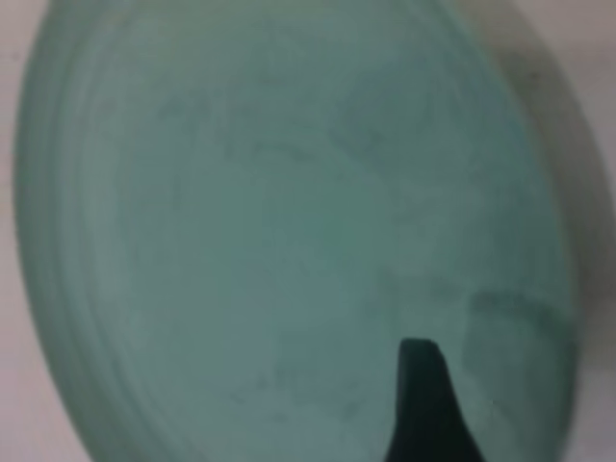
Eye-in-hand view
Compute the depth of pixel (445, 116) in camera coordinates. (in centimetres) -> 14.1
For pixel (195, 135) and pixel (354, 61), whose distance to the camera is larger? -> pixel (195, 135)
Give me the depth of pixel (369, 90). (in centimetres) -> 15.1
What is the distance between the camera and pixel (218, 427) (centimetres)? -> 20.1
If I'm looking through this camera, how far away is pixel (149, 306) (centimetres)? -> 21.2
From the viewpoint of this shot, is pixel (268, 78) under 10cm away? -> no
